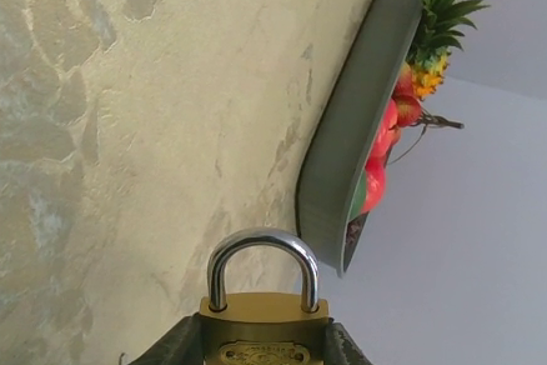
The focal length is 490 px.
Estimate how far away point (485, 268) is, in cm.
71.8
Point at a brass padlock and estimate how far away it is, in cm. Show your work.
Location: (262, 338)
Opposite edges: (200, 310), (327, 310)
Apparent size = 327 - 200 = 127 px
Real size ~ 3.7 cm
Distance from the camera = focal length * real size / apparent size = 490 * 3.7 / 127 = 14.3 cm
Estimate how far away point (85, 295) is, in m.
0.210
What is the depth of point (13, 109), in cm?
14.2
